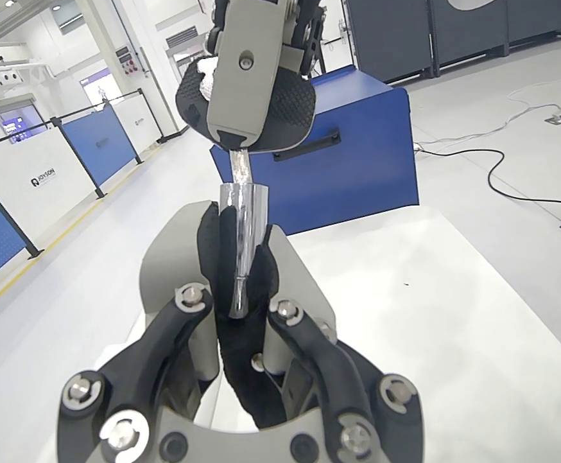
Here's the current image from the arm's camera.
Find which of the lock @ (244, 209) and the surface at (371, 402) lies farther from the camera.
the lock @ (244, 209)

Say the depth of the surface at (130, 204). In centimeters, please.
343.6cm

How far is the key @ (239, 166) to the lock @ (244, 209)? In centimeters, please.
1.9cm

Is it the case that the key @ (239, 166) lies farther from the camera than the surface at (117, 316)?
no

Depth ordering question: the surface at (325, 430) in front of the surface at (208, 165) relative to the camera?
yes

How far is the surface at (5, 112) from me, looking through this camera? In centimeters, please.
457.1cm

